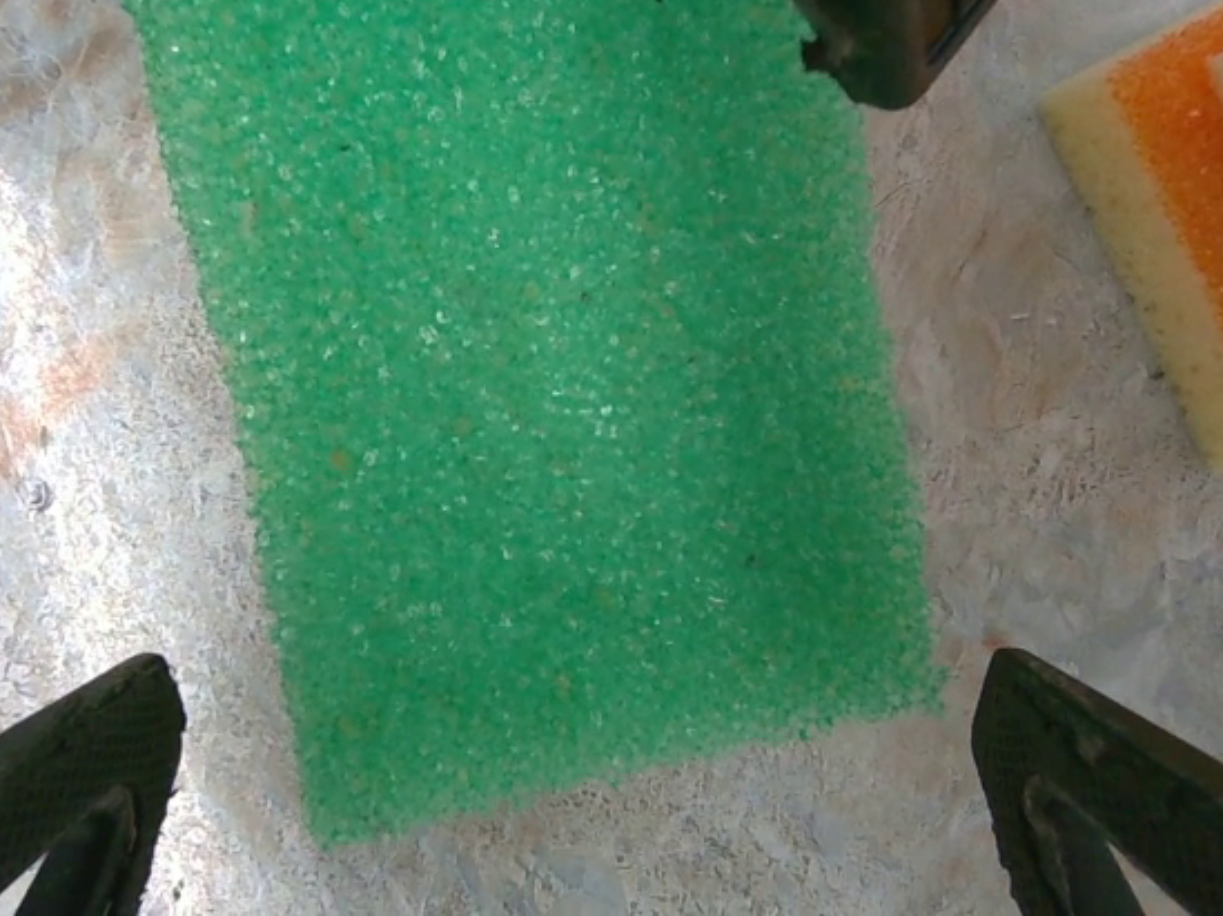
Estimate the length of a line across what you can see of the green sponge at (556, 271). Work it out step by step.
Real size ~ 9.7 cm
Endpoints: (225, 347), (868, 201)
Apparent size = sqrt((868 - 225)**2 + (347 - 201)**2) = 659 px
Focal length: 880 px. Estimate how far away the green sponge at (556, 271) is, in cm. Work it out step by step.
Distance from the camera = focal length * real size / apparent size = 880 * 9.7 / 659 = 13.0 cm
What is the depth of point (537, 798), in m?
0.128
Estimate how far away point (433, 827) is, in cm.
12.6
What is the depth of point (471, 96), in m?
0.121
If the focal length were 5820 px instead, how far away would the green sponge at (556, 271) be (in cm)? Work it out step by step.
Distance from the camera = focal length * real size / apparent size = 5820 * 9.7 / 659 = 85.7 cm
